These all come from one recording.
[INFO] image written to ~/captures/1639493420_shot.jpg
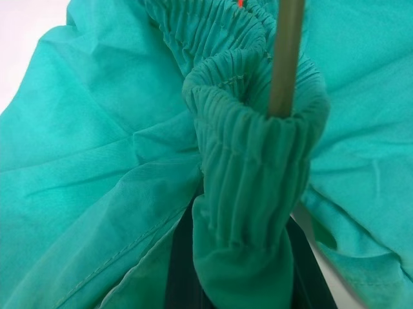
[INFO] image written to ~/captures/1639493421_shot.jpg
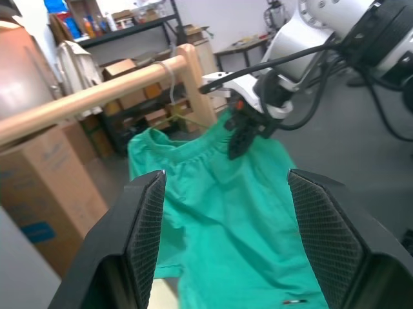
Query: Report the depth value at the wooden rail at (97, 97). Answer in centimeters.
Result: about 40.2 cm
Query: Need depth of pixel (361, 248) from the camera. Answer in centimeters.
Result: about 6.1 cm
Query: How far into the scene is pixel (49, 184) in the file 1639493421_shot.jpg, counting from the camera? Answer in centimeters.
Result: about 103.5 cm
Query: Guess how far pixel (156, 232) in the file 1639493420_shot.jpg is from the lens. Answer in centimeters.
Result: about 8.6 cm
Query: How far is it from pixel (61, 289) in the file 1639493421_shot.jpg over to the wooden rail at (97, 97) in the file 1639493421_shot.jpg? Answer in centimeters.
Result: about 39.5 cm
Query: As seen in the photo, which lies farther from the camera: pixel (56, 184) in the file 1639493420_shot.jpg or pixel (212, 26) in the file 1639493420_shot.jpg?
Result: pixel (56, 184) in the file 1639493420_shot.jpg
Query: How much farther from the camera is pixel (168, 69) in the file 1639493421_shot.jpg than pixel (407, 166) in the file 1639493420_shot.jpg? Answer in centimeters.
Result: 35.3 cm
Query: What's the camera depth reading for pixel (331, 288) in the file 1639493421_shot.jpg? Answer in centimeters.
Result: about 7.3 cm
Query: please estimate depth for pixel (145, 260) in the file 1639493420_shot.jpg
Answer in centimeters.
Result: about 7.1 cm
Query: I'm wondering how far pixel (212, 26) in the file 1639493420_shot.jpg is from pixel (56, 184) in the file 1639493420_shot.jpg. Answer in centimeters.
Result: about 8.8 cm
